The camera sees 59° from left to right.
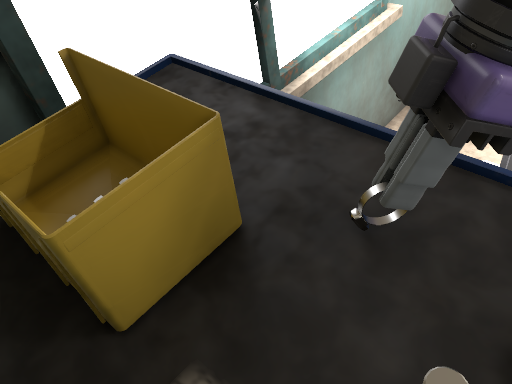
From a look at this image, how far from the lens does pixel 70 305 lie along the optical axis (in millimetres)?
386

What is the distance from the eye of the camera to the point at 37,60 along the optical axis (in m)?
0.755

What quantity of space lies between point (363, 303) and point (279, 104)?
29.0cm

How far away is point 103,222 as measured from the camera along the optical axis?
29.4 cm

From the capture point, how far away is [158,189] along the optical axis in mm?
320

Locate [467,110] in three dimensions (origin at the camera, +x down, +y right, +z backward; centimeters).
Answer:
(-4.8, 12.5, -26.6)

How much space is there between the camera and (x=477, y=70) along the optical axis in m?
0.260

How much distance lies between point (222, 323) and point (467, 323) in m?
0.180

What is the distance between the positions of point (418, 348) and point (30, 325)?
0.309 meters

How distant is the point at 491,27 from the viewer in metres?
0.253

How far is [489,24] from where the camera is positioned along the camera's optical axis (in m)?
0.253

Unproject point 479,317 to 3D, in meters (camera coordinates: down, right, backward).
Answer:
(0.090, 0.161, -0.324)

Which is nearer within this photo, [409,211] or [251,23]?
[409,211]

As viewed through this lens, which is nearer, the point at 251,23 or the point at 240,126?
the point at 240,126

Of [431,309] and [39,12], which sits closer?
[431,309]

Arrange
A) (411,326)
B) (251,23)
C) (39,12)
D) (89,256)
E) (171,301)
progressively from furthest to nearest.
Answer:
(251,23), (39,12), (171,301), (411,326), (89,256)

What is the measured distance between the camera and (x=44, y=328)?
1.225ft

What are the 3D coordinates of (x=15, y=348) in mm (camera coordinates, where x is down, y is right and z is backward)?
(126, -194, -364)

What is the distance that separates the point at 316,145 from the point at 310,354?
0.775ft

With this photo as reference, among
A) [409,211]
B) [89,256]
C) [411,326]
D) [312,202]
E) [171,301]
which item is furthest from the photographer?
[312,202]

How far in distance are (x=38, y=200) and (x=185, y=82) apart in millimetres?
255

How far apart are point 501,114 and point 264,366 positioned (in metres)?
0.227

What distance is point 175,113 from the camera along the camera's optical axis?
0.383m
